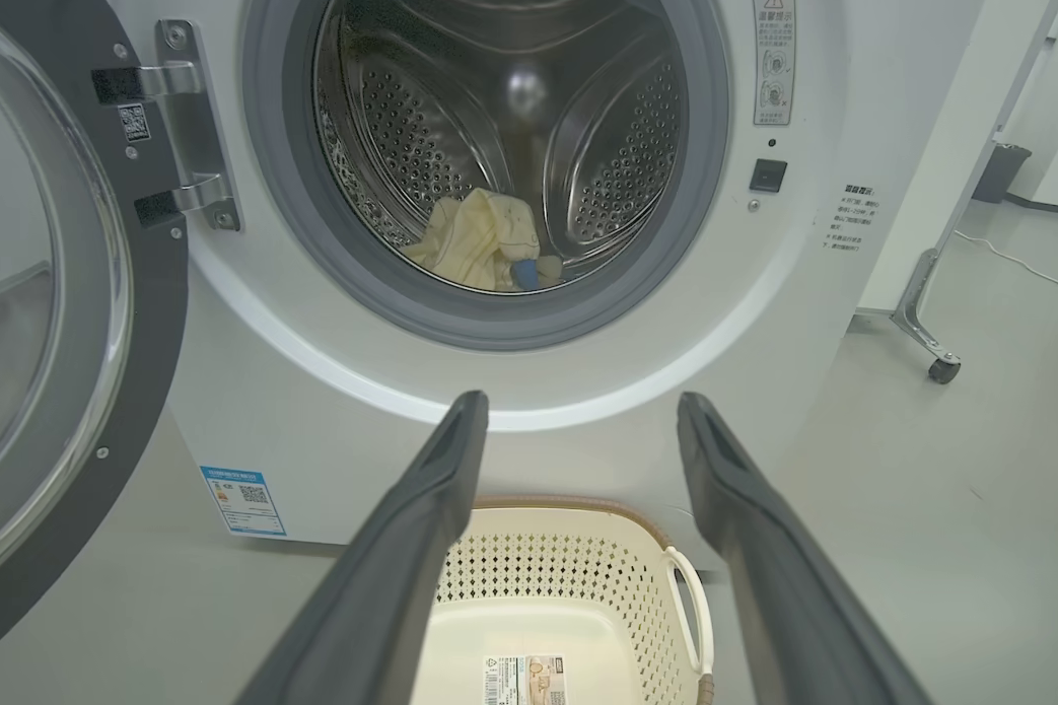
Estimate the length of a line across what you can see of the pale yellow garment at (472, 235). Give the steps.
Actual span ≈ 12.6 cm
Endpoints: (429, 221), (537, 257)
Span in the image = sqrt((537 - 429)^2 + (257 - 221)^2) = 114 px
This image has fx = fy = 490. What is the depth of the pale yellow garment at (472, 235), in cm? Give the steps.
Depth = focal length * actual span / span in the image = 490 * 12.6 / 114 = 54.2 cm
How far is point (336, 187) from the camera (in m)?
0.372
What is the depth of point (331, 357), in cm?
41.3
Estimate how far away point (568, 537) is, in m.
0.491
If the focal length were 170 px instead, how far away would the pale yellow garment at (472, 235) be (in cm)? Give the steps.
Depth = focal length * actual span / span in the image = 170 * 12.6 / 114 = 18.8 cm
